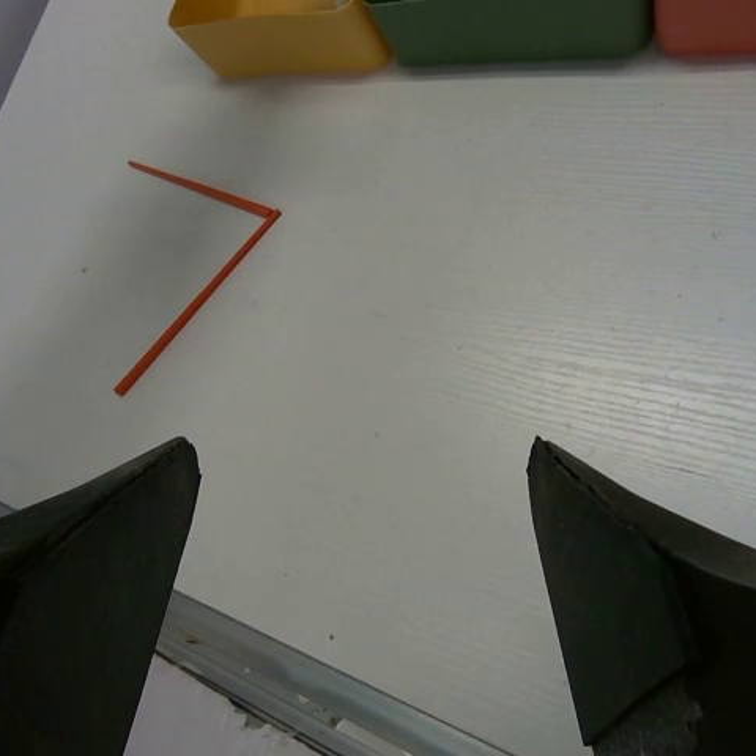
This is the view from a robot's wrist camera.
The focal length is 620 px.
I need to center on the metal rail at (277, 678). Shift left or right?
Answer:
From what I can see, left.
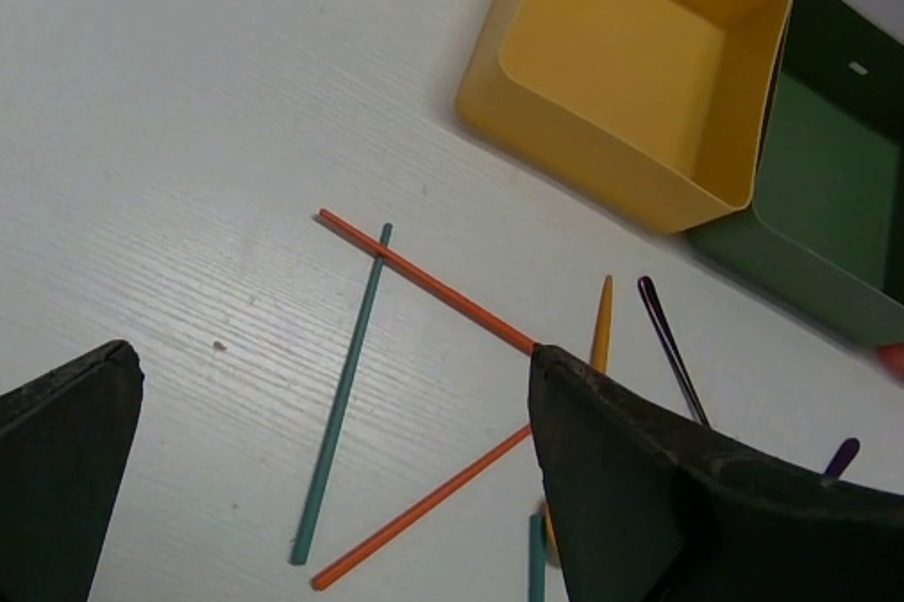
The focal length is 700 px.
I need to center on the yellow-orange tray at (629, 41). Shift left or right?
Answer:
From what I can see, right.
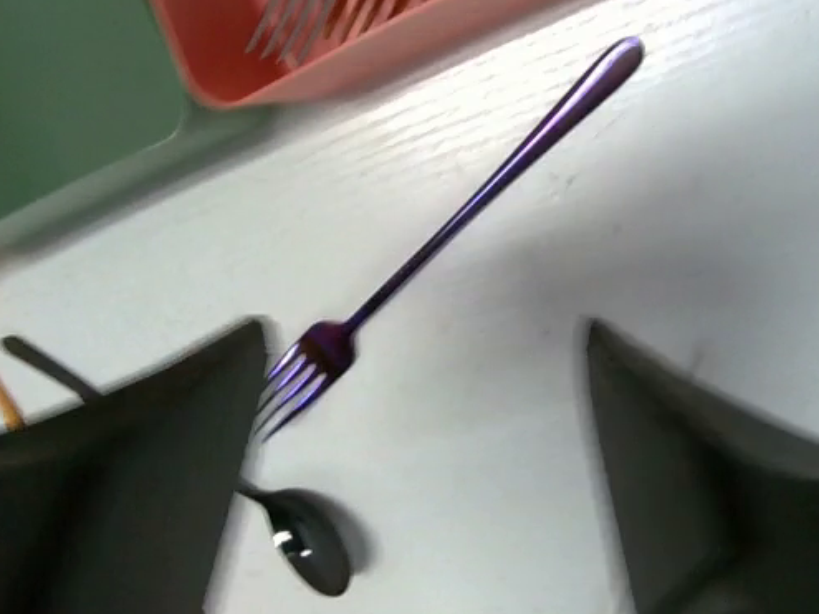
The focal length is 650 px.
I need to center on the purple fork at (469, 206). Shift left or right?
Answer:
From what I can see, right.
